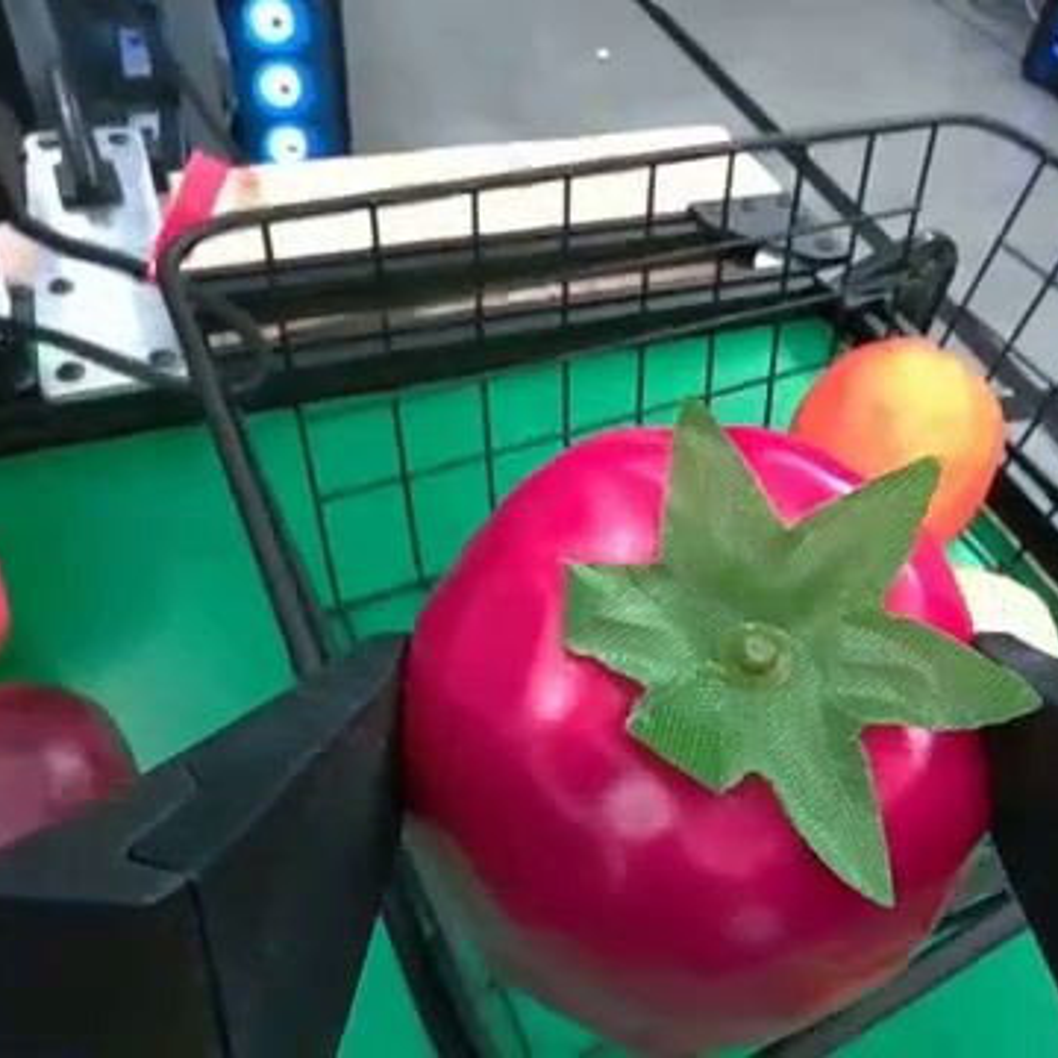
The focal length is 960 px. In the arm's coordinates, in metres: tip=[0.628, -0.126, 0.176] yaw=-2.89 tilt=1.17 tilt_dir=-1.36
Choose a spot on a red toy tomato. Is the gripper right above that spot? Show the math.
Red toy tomato: at (671, 733)
Going straight down, the gripper lands at: (712, 684)
Error right in the image ≈ -0.008 m
Error up in the image ≈ -0.019 m
Image right, in the arm's axes = (cos(yaw), sin(yaw)) = (cos(-2.89), sin(-2.89)) = (-0.969, -0.249)
Image up, in the arm's axes = (-sin(yaw), cos(yaw)) = (0.249, -0.969)
Move = error right · image right + error up · image up = -0.008 · (-0.969, -0.249) + (-0.019) · (0.249, -0.969) = (0.003, 0.020) m
Target = tip + move = (0.628, -0.126) + (0.003, 0.020) = (0.631, -0.106) m
Distance to move = √(0.003² + 0.020²) = 0.02022 m
Lined up (within 0.02 m)? 0.02022 ≥ 0.02, so no
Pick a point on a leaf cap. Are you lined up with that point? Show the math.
Leaf cap: at (759, 648)
Going straight down, the gripper lands at: (712, 684)
Error right in the image ≈ -0.001 m
Error up in the image ≈ -0.010 m, after correcting for the viewing angle (in raw pixels, the point is above the landing spot)
Image right, in the arm's axes = (cos(yaw), sin(yaw)) = (cos(-2.89), sin(-2.89)) = (-0.969, -0.249)
Image up, in the arm's axes = (-sin(yaw), cos(yaw)) = (0.249, -0.969)
Move = error right · image right + error up · image up = -0.001 · (-0.969, -0.249) + (-0.010) · (0.249, -0.969) = (-0.002, 0.010) m
Target = tip + move = (0.628, -0.126) + (-0.002, 0.010) = (0.626, -0.116) m
Distance to move = √((-0.002)² + 0.010²) = 0.010 m
Lined up (within 0.02 m)? 0.010 < 0.02, so yes
